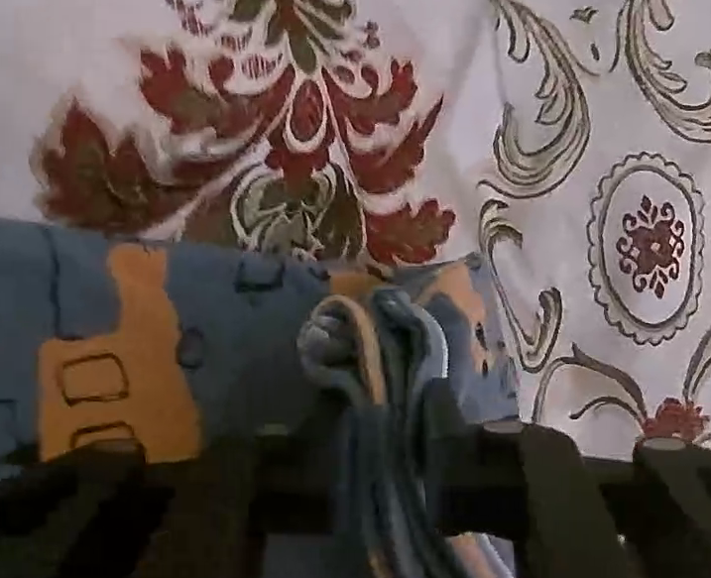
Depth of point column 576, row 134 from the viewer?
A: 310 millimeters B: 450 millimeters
A

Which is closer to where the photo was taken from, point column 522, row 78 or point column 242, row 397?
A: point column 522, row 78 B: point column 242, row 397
B

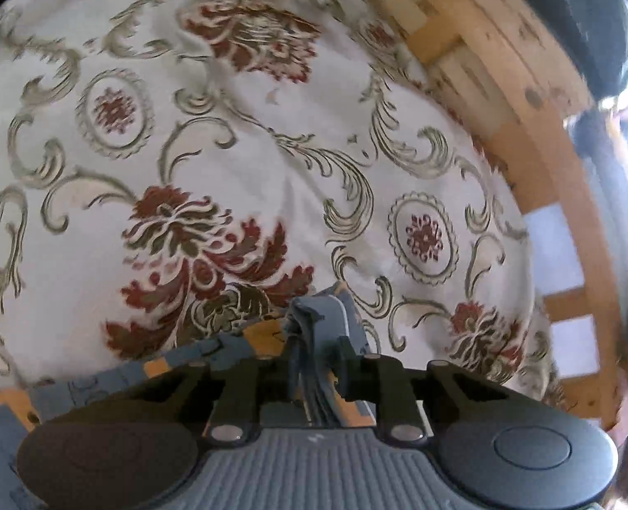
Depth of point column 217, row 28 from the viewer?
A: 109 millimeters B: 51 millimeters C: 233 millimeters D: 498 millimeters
C

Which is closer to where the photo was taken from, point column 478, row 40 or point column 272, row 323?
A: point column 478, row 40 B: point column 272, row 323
B

